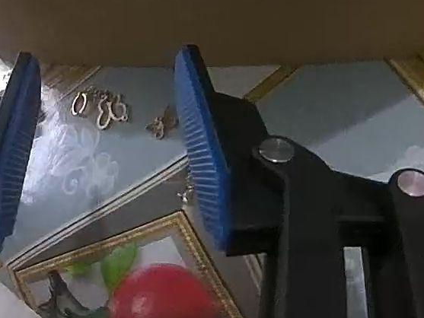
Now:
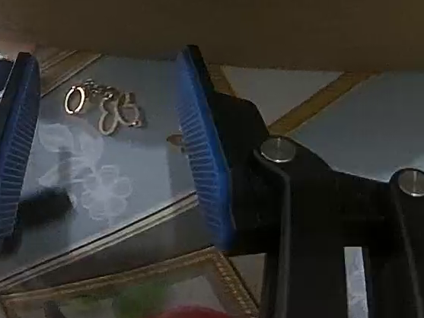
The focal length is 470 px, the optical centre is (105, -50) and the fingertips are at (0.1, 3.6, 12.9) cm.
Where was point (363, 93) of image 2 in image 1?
[296, 82]
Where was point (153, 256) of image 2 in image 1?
[131, 224]
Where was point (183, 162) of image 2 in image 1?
[158, 147]
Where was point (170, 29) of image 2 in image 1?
[154, 38]
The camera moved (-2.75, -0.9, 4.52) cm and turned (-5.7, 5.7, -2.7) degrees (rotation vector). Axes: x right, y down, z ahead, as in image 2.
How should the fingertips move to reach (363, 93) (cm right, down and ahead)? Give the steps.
Same point in image 1: (296, 82)
Lens distortion: too large to triangulate
Estimated depth ≈ 12.5 cm
Right of the camera ≈ 8.0 cm
Down from the camera ≈ 4.4 cm
From the fingertips = (right, down, depth) - fingertips = (8.0, 4.4, 12.5) - (0.1, 3.6, 12.9) = (7.9, 0.8, -0.4) cm
Would the fingertips close on that exact spot? no
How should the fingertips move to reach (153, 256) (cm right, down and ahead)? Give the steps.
Same point in image 1: (131, 224)
Lens distortion: too large to triangulate
Estimated depth ≈ 13.5 cm
Right of the camera ≈ 1.6 cm
Down from the camera ≈ 10.4 cm
From the fingertips = (right, down, depth) - fingertips = (1.6, 10.4, 13.5) - (0.1, 3.6, 12.9) = (1.5, 6.8, 0.6) cm
Would the fingertips close on that exact spot? no
